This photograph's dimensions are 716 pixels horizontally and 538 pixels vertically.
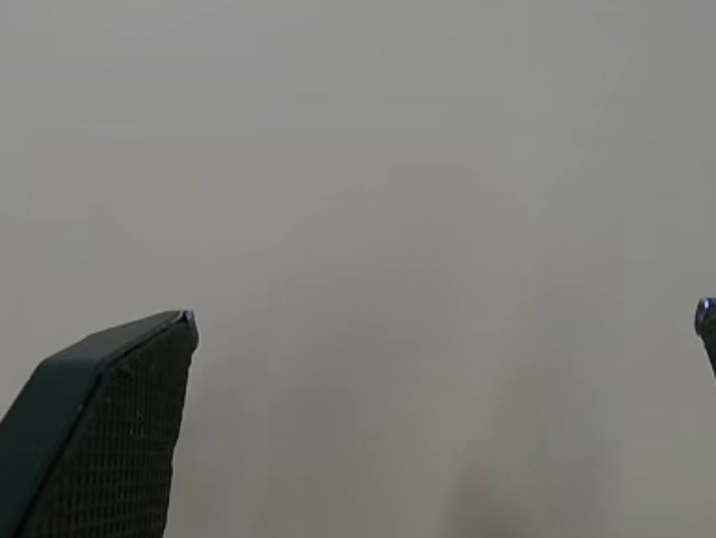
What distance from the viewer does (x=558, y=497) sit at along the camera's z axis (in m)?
0.17

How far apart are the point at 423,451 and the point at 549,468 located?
0.100 ft

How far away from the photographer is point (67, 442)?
2.59 inches

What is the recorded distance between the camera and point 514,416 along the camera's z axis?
0.610ft

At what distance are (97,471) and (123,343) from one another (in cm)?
1.7

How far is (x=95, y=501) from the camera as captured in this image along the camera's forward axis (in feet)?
0.23

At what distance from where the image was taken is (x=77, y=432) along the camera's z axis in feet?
0.22

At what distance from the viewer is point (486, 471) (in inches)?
6.83

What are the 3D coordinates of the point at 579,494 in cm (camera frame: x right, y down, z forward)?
(5.1, 5.2, 16.7)

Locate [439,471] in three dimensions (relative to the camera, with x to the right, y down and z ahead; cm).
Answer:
(2.0, 4.8, 17.3)

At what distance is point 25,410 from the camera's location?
7.0cm

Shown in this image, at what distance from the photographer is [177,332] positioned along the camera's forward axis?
3.79 inches

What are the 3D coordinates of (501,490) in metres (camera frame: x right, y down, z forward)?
(0.034, 0.052, 0.169)

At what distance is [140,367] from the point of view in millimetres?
83

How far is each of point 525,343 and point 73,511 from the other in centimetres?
15.8
